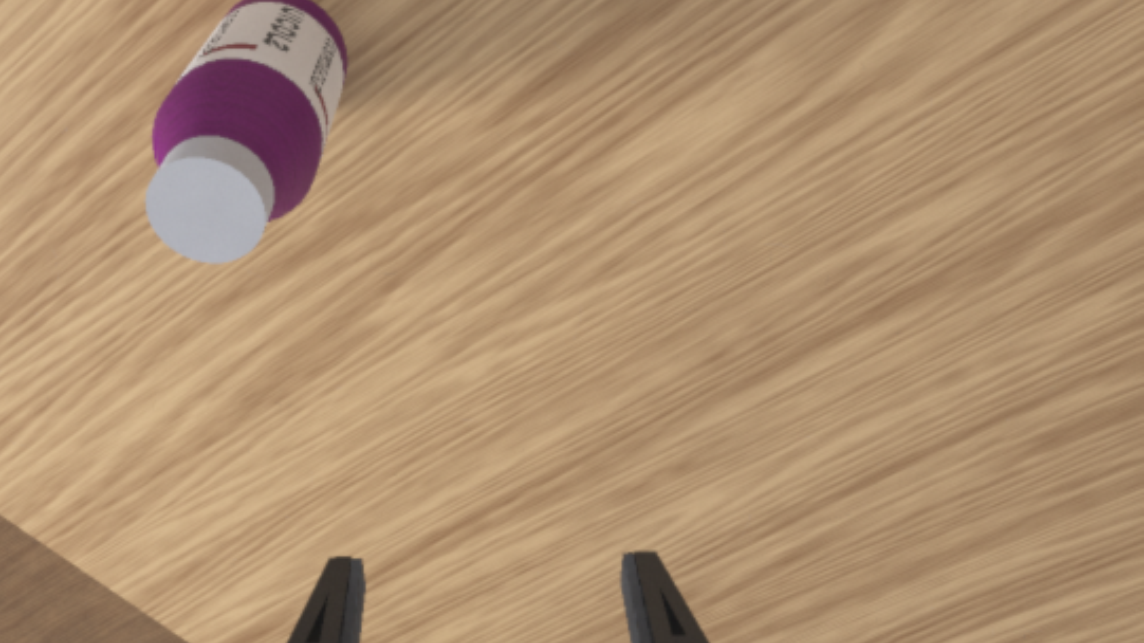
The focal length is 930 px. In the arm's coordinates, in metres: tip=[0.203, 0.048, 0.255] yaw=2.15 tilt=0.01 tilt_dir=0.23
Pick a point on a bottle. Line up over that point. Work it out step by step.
Bottle: pixel (246, 125)
Where the gripper would land: (477, 62)
Error right in the image ≈ -0.061 m
Error up in the image ≈ 0.017 m, ignoring height (the point only appears below the landing spot because of the viewpoint)
Image right, in the arm's axes = (cos(yaw), sin(yaw)) = (cos(2.15), sin(2.15)) = (-0.547, 0.837)
Image up, in the arm's axes = (-sin(yaw), cos(yaw)) = (-0.837, -0.547)
Move = error right × image right + error up × image up = -0.061 × (-0.547, 0.837) + 0.017 × (-0.837, -0.547) = (0.019, -0.060) m
New position = tip + move = (0.203, 0.048) + (0.019, -0.060) = (0.222, -0.012) m
Distance to move = √(0.019² + (-0.060)²) = 0.063 m
Already lined up (within 0.02 m)? 0.063 ≥ 0.02, so no
